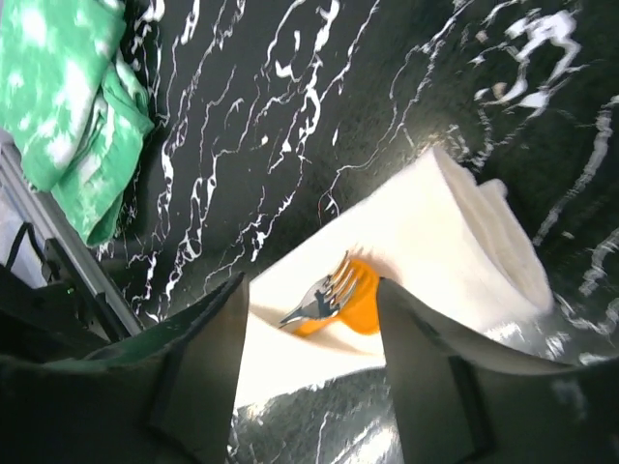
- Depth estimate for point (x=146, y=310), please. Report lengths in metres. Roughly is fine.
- 0.40 metres
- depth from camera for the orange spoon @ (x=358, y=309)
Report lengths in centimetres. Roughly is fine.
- 20 centimetres
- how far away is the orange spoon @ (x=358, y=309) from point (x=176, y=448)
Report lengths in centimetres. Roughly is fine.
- 14 centimetres
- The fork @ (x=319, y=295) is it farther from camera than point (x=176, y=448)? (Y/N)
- Y
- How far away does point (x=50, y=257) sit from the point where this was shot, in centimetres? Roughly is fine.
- 50 centimetres
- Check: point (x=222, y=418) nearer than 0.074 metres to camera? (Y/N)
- N
